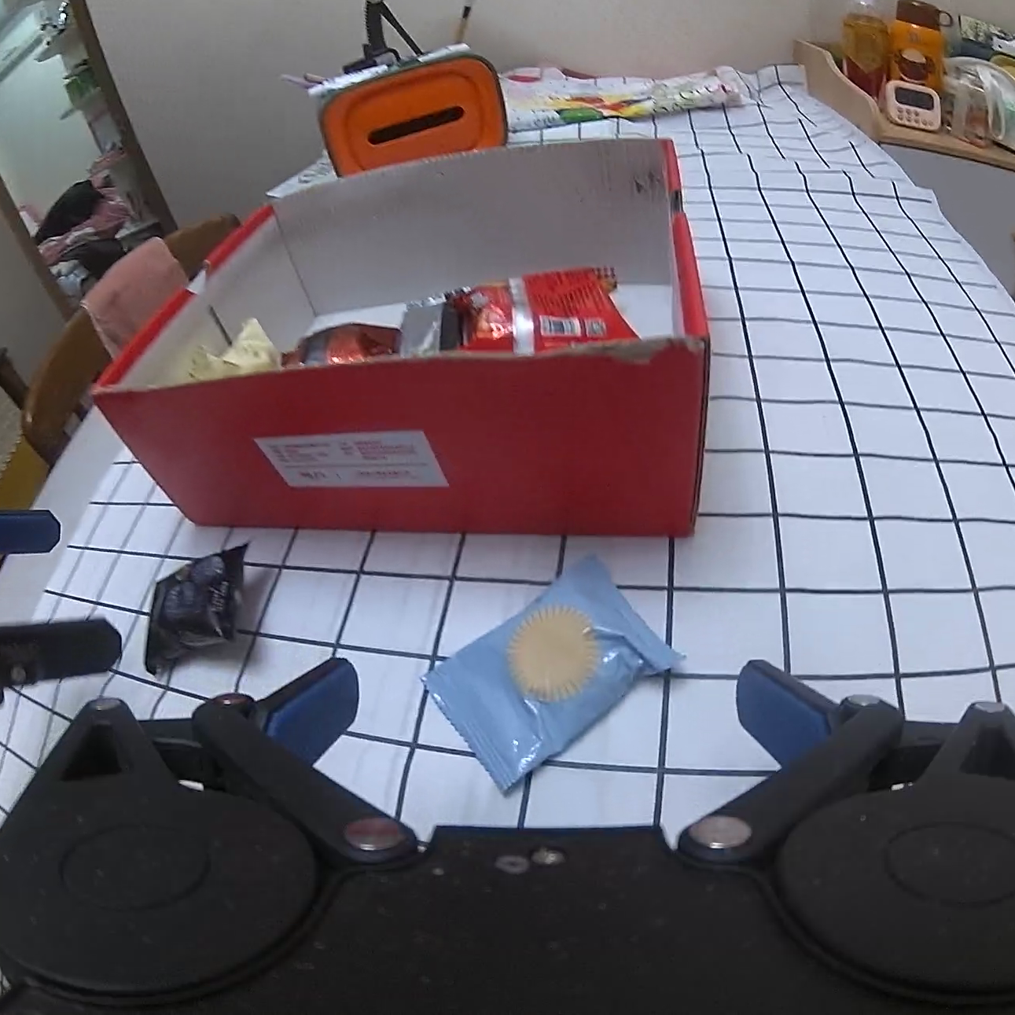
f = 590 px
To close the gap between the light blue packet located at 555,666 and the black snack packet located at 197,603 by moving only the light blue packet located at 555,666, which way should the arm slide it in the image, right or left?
left
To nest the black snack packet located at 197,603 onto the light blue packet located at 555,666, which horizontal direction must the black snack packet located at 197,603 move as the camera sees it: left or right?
right
